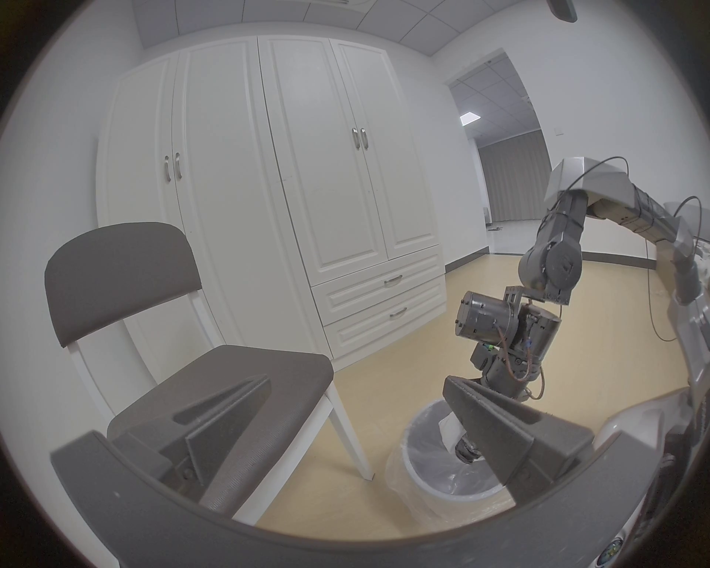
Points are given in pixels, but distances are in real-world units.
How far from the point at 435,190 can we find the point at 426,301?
128.2 centimetres

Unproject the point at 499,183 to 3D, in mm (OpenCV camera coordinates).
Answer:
(4832, -3386, 4983)

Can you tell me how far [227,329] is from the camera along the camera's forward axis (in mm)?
649

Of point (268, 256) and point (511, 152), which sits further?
point (511, 152)

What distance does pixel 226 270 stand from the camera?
2.047ft

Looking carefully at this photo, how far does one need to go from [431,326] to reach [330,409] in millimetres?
932

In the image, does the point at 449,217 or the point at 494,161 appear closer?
the point at 449,217

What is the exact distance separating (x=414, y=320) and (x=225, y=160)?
1176mm

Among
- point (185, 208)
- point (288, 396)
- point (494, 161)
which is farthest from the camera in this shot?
point (494, 161)

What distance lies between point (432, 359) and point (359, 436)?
18.23 inches

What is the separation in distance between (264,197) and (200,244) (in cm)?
29.5

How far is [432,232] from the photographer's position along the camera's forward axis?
3.384ft

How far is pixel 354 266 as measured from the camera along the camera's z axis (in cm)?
84.6

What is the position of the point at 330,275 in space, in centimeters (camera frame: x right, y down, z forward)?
(-10.2, -3.9, 80.6)

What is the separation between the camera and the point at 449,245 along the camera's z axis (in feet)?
6.249

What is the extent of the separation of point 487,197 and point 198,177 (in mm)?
7050

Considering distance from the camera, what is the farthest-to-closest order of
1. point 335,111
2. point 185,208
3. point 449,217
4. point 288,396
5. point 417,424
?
1. point 449,217
2. point 335,111
3. point 185,208
4. point 417,424
5. point 288,396

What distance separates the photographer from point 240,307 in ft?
2.179

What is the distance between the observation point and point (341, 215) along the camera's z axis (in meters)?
0.790

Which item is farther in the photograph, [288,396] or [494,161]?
[494,161]

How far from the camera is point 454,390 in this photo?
0.241ft

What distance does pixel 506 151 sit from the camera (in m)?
4.392

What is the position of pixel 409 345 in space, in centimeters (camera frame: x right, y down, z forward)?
(28.9, 32.1, 96.1)
